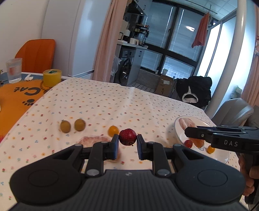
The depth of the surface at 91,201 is 39 mm.
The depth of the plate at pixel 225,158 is 232 mm.
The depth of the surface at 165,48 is 2420 mm.
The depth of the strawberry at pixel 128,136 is 149 mm.
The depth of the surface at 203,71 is 1902 mm.
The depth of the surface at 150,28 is 2374 mm.
